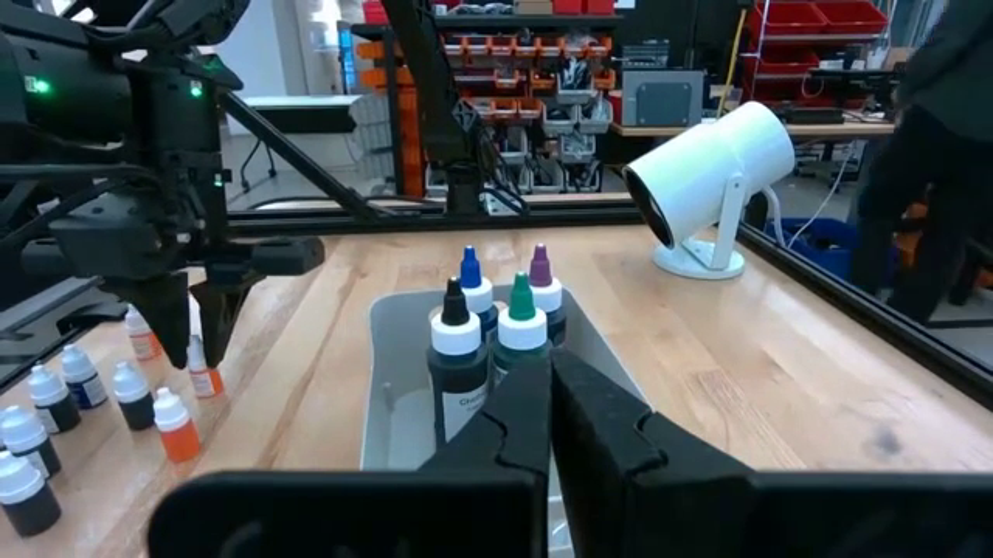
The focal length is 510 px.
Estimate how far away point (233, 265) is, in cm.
33.1
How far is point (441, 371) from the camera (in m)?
0.273
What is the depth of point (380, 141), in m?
2.634
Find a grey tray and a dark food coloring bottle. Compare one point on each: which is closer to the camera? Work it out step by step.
Grey tray: pixel (397, 439), depth ≈ 33.1 cm
Dark food coloring bottle: pixel (456, 354), depth ≈ 27.1 cm
Compare the depths: 27.1 < 33.1
Closer: dark food coloring bottle
